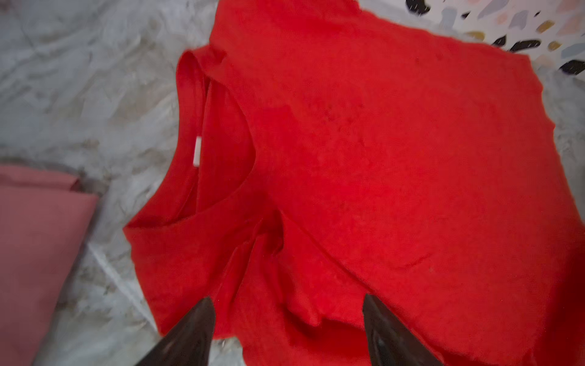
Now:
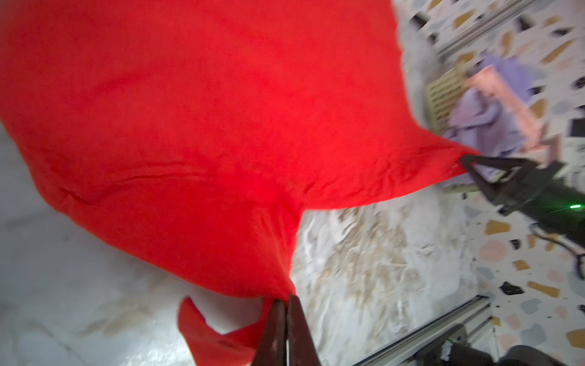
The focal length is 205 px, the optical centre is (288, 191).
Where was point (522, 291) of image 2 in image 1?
out of view
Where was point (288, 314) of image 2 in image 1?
on the gripper
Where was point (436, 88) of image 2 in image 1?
out of view
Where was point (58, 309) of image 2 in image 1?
out of view
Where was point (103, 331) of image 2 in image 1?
out of view
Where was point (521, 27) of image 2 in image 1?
out of view
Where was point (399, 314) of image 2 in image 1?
out of view
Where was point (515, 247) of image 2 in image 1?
out of view
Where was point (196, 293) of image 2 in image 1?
out of view
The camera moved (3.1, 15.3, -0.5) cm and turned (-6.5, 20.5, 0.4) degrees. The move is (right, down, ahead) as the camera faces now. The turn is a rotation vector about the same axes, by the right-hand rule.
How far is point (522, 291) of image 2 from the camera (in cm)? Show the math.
Same point in image 1: out of view, so can't triangulate
Estimated depth ≈ 51.4 cm
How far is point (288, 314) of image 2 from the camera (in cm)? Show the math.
Same point in image 1: it moves with the camera, so can't triangulate
Estimated depth ≈ 8.0 cm
